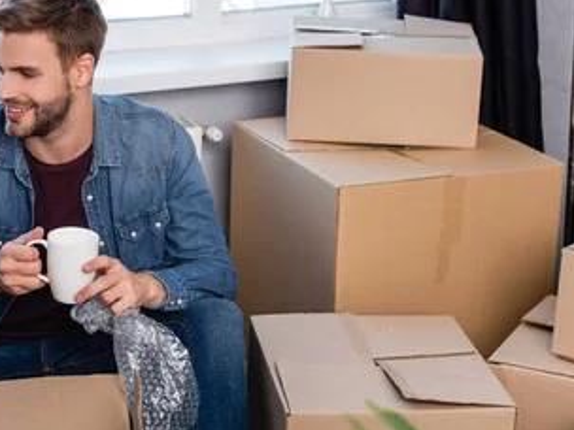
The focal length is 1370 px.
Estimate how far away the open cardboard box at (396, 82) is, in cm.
266.4
